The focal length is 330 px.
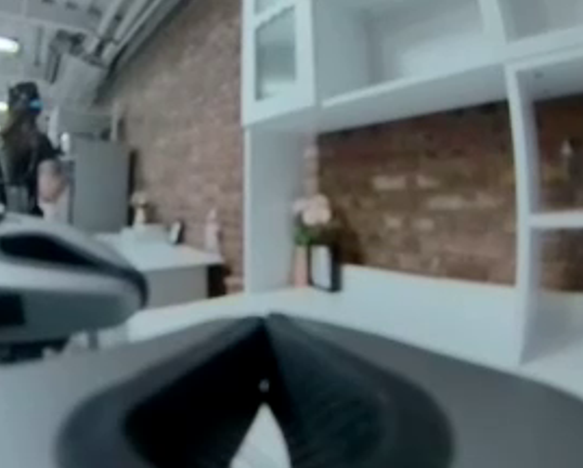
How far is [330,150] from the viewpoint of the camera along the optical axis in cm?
105.8

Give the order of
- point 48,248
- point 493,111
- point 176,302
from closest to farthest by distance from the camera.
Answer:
point 48,248, point 493,111, point 176,302

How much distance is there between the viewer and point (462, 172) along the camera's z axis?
769 mm

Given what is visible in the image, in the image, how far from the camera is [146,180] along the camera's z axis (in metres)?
2.31

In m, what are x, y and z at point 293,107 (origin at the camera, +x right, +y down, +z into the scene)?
(0.007, -0.310, 0.748)

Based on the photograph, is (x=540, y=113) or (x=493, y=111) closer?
(x=540, y=113)

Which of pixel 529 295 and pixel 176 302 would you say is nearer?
pixel 529 295

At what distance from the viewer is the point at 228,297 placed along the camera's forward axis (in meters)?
0.94

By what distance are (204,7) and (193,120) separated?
2.365 ft

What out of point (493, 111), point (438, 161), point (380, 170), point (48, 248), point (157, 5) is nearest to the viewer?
point (48, 248)

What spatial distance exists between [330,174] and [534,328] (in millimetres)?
734

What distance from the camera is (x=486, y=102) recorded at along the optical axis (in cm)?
69.1

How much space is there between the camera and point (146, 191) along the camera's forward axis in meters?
2.31

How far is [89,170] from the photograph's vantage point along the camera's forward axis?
2254mm

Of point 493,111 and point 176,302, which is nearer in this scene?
point 493,111

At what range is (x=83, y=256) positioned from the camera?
16.5 cm

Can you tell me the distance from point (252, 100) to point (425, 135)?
0.50 metres

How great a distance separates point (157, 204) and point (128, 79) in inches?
58.35

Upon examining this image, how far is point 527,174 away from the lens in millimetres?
437

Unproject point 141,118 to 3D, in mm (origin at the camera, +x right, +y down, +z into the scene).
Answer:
(-1241, -918, 2364)

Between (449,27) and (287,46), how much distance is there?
432mm

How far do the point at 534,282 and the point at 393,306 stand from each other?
408 millimetres

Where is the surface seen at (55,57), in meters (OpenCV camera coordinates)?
(-2.846, -1.969, 2.880)
